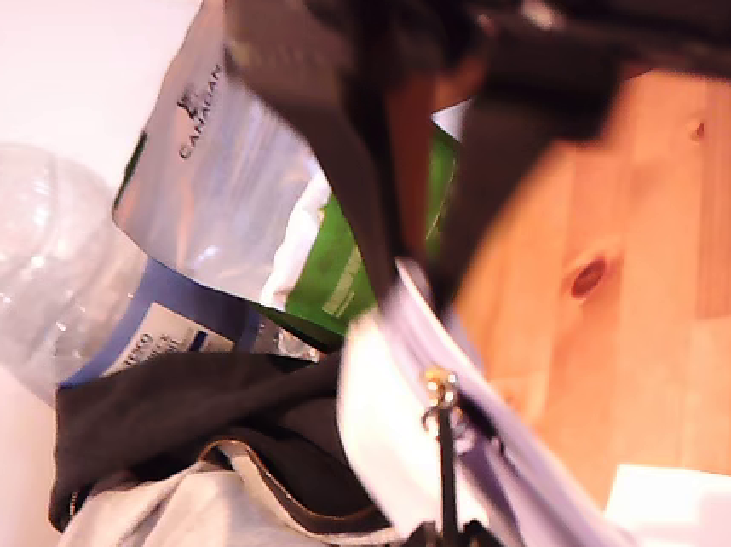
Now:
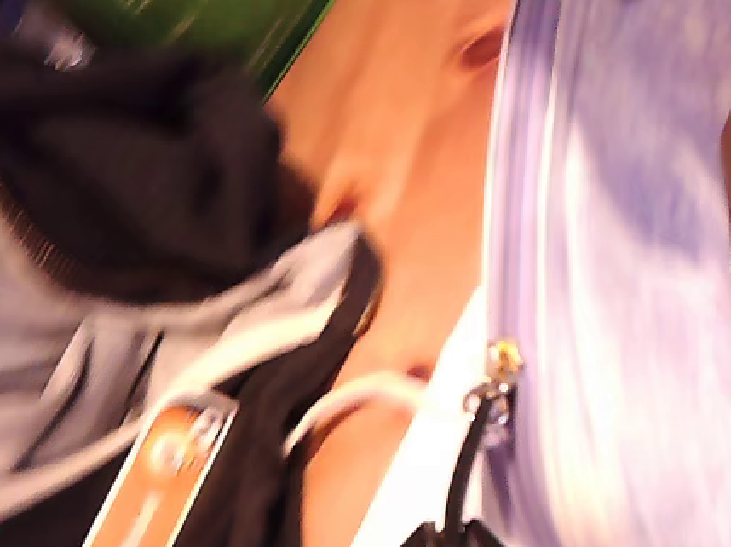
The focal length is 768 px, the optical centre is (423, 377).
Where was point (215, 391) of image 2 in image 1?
out of view
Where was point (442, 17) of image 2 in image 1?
[551, 260]
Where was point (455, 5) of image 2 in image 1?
[560, 249]
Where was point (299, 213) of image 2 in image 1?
hidden
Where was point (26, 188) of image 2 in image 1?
[282, 462]
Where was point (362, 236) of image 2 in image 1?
hidden
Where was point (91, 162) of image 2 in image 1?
[321, 434]
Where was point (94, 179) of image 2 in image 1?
[325, 445]
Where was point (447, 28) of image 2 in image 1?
[557, 267]
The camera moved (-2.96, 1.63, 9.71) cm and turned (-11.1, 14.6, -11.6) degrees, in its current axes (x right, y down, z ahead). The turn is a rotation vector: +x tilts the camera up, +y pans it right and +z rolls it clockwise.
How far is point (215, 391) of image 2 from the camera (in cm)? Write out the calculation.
Same point in image 1: out of view, so can't triangulate
Estimated depth ≈ 35.8 cm
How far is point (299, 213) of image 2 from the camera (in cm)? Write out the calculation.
Same point in image 1: hidden, so can't triangulate
Estimated depth ≈ 39.7 cm
